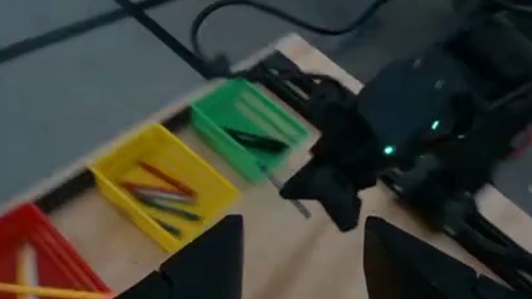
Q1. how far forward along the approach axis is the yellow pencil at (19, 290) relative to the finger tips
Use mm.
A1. The along-axis distance from the fingertips to the yellow pencil at (19, 290) works out to 259 mm.

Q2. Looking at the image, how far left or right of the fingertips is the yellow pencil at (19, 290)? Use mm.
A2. Relative to the jaws, the side-to-side position of the yellow pencil at (19, 290) is 256 mm left.

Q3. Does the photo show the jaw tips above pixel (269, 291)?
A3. Yes.

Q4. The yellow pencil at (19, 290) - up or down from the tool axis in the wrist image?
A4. For the jaws to point directly at the yellow pencil at (19, 290), the camera frame direction is down.

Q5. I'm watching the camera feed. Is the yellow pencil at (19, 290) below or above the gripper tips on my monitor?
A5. In the frame, the yellow pencil at (19, 290) is below the gripper tips.

